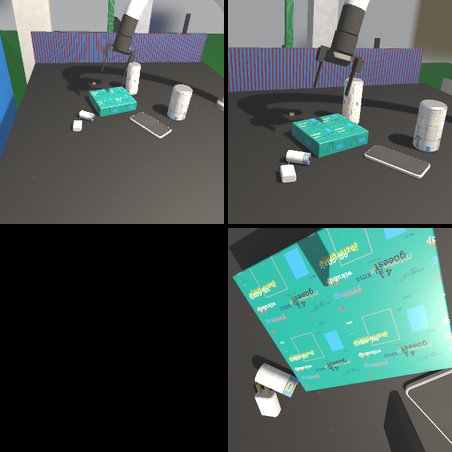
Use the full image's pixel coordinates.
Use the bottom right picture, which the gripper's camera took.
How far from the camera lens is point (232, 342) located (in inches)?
10.26

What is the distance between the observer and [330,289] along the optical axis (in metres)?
0.16

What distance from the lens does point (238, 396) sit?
32.1 centimetres

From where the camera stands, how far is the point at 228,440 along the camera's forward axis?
412mm

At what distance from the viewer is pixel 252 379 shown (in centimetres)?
29.2

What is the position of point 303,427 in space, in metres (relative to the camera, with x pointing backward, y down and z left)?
(-0.330, 0.142, 0.061)

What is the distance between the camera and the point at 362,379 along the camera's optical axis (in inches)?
7.93

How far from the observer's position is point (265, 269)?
16.1 cm

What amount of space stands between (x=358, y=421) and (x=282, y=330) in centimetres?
18.4

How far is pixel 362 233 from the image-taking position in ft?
0.45

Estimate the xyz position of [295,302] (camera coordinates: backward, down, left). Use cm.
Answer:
(-17.1, -3.1, 3.7)
